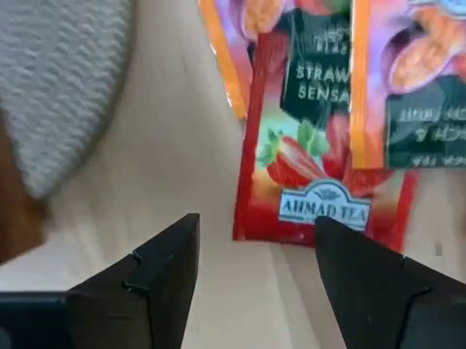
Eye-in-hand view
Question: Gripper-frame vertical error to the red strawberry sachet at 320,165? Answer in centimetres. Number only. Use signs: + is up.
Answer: +2.1

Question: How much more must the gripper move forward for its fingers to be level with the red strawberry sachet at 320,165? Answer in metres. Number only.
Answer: 0.011

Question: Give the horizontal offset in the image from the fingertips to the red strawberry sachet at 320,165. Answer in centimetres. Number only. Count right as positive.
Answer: +2.1

